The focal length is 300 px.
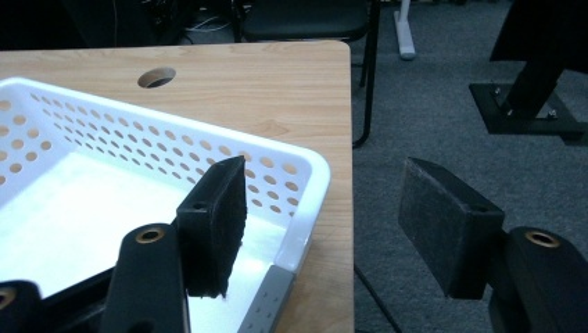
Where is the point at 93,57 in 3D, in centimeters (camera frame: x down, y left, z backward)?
(-16.5, 29.9, -44.7)

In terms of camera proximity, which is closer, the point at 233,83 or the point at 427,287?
the point at 233,83

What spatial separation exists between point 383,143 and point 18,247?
114.8 cm

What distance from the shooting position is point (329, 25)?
833 millimetres

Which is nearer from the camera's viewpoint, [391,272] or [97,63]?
[97,63]

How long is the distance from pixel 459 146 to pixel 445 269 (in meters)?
1.254

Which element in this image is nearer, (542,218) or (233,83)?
(233,83)

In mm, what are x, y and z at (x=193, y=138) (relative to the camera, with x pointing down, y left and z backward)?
(-19, 65, -198)

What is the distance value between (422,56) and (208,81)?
1.560 m

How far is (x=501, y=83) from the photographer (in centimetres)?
133.9

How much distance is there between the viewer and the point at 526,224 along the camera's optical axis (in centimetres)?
94.0

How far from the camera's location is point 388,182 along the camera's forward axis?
3.557 ft

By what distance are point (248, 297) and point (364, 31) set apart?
81.0 cm

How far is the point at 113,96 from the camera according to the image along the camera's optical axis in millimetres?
371

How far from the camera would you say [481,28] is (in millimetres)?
1769

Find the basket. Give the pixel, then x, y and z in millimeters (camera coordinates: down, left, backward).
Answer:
(104, 172), at (5, 177, -282)

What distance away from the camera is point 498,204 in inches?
38.99

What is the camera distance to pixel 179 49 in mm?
440
